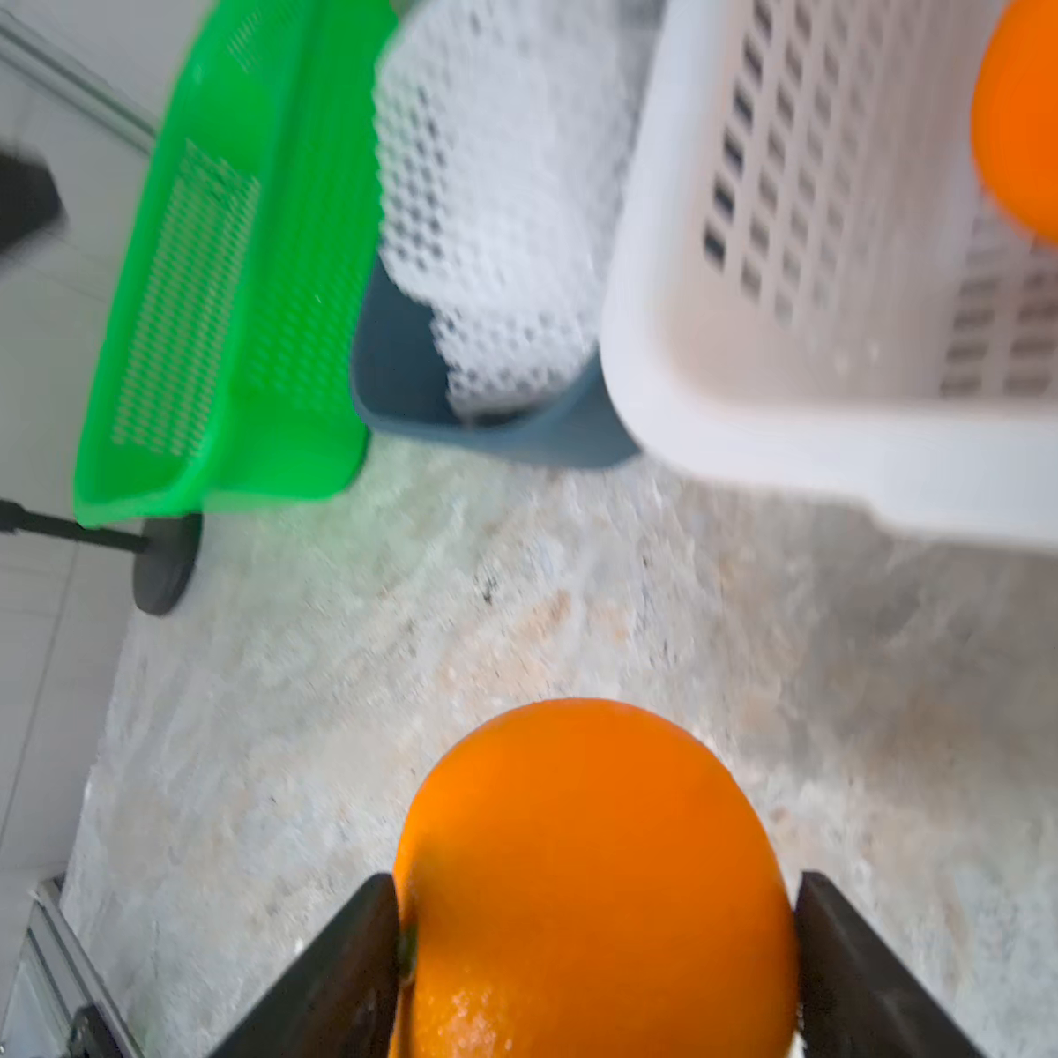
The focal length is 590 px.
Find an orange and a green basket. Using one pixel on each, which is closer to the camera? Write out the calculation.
Orange: pixel (593, 901), depth ≈ 7.7 cm
Green basket: pixel (223, 424), depth ≈ 29.8 cm
Depths: 7.7 < 29.8
Closer: orange
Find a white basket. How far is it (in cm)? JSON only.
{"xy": [882, 277], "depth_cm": 17.5}
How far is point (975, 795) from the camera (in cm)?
16.0
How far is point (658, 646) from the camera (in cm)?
22.8
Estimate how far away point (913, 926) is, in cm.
16.2
